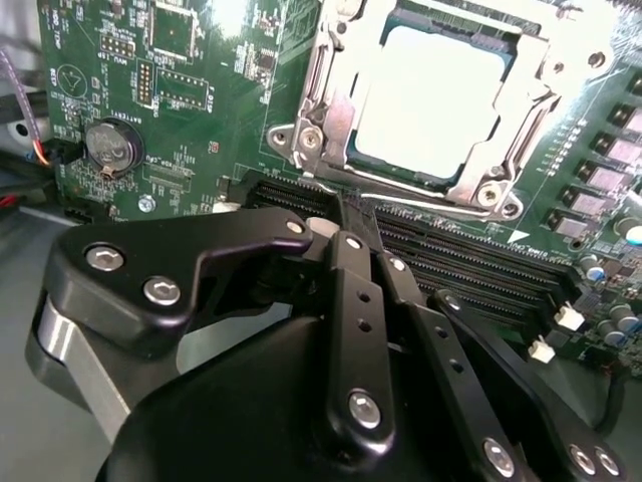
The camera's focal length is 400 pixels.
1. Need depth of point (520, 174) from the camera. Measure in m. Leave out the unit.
0.143
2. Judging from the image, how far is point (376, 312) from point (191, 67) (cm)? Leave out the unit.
11.4
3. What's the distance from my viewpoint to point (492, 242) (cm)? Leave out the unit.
16.3
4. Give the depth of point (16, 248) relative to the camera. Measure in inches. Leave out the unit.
6.4
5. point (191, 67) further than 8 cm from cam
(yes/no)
Yes.
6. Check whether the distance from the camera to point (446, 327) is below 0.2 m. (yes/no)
Yes.
